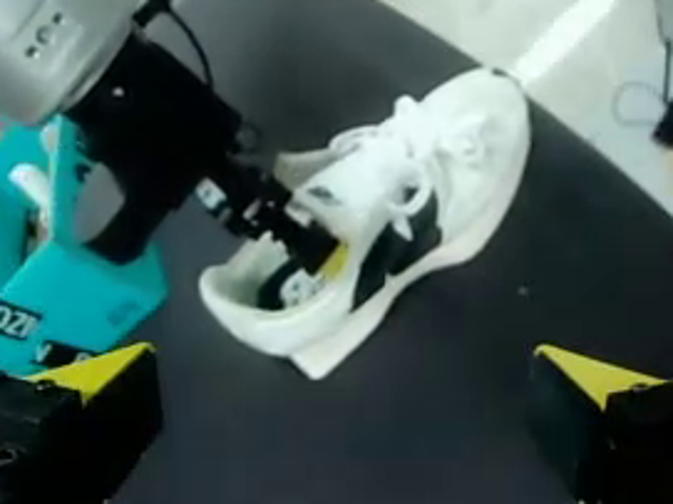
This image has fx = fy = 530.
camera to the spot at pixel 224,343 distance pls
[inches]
19.5 in
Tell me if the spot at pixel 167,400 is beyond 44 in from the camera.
No
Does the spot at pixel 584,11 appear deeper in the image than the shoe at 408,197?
Yes
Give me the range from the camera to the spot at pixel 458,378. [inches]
14.3 in
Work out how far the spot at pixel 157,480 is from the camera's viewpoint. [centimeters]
46.9 cm
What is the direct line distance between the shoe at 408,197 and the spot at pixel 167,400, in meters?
0.327 m
